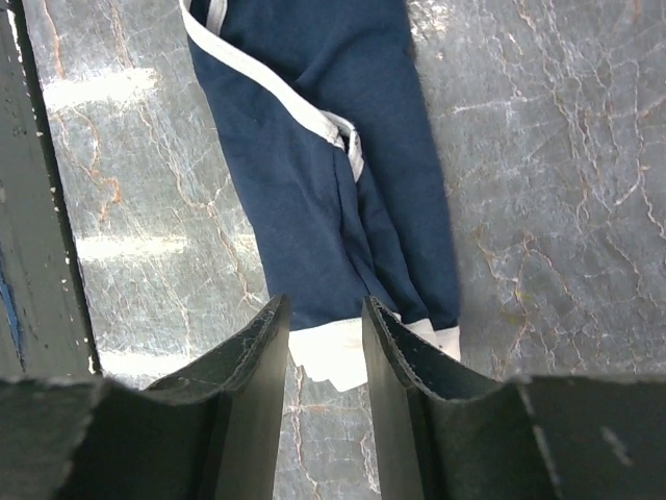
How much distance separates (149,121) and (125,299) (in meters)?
0.107

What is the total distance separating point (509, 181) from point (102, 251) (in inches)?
8.90

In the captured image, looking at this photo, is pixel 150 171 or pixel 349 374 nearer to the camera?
pixel 349 374

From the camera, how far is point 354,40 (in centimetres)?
16.1

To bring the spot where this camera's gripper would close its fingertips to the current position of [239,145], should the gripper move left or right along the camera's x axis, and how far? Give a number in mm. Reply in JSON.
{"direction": "left", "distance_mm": 41}

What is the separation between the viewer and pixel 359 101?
0.168 metres

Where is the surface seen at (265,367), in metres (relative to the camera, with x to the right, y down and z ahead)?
(-0.016, 0.028, 0.098)

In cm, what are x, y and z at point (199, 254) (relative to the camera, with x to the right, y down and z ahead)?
(-7.2, 0.2, 22.3)

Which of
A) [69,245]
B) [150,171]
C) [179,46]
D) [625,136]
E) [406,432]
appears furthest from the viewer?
[69,245]

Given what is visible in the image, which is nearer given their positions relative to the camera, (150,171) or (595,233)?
(595,233)

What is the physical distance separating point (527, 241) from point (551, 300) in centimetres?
2.8

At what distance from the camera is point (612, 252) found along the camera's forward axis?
165 millimetres

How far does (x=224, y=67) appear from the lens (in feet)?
0.579

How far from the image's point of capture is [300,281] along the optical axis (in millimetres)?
181

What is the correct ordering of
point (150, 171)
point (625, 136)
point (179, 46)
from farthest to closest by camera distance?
1. point (150, 171)
2. point (179, 46)
3. point (625, 136)

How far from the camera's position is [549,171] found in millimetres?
164

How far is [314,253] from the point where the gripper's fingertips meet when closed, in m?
0.034

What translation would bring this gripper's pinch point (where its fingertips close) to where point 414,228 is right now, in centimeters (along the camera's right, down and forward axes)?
(3.8, -3.0, 2.8)

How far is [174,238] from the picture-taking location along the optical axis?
0.225 m

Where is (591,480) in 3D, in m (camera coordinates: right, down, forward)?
(0.019, 0.017, 0.030)

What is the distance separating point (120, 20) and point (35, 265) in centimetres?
16.1

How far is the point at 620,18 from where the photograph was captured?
0.480 ft

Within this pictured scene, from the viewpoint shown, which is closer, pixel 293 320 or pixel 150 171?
pixel 293 320

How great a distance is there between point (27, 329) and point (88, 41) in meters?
0.194

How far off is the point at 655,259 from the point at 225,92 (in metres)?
0.193

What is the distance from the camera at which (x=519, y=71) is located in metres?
0.159

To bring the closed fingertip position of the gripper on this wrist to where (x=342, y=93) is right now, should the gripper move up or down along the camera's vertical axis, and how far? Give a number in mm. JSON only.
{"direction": "up", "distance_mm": 86}
